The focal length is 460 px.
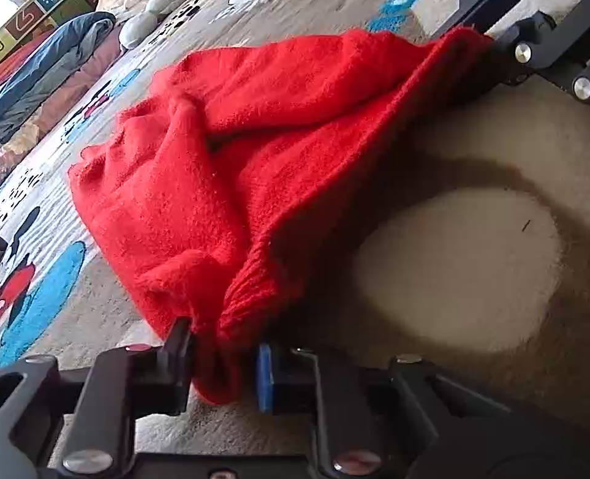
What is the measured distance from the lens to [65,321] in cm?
24.1

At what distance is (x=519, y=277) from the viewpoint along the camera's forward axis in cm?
11.7

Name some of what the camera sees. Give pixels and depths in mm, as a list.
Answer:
- fuzzy red sweater [234,171]: 213 mm

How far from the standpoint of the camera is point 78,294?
0.831ft

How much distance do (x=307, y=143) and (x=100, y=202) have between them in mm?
154

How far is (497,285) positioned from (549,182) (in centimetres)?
4.0

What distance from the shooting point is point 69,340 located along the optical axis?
8.80 inches

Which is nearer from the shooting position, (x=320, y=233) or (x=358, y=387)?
(x=358, y=387)

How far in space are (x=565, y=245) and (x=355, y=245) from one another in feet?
0.239

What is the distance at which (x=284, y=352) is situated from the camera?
0.380ft

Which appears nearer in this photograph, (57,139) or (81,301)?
(81,301)

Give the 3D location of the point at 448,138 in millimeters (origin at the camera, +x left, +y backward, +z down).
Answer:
(-60, -166, -38)

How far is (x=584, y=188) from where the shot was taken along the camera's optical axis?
0.120 m

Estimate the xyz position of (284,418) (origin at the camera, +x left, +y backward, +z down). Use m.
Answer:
(0.002, -0.129, 0.053)

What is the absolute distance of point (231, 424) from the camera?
13.5cm

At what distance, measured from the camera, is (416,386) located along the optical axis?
0.281ft

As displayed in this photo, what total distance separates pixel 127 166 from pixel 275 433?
222 mm

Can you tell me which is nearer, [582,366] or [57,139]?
[582,366]
